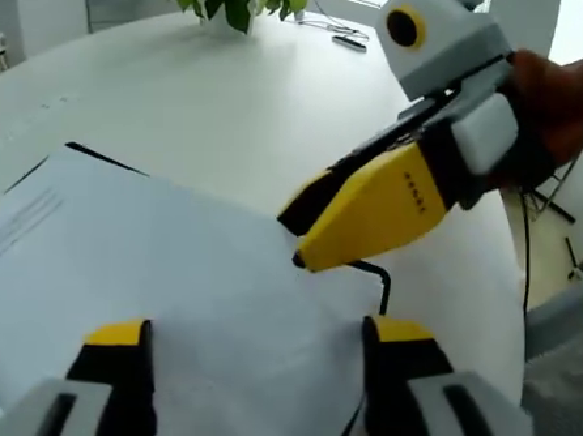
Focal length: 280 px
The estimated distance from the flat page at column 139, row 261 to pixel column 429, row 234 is 0.214 metres.
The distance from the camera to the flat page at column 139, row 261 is 0.141 metres.
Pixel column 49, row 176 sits 0.169 metres from the camera.
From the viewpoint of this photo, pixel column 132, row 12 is 1.877 metres away.
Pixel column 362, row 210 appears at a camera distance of 0.085 metres.
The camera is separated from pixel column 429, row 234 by 0.210 metres.
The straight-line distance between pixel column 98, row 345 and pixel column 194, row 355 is 0.053 metres.
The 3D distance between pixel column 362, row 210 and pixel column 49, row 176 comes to 0.249 metres.
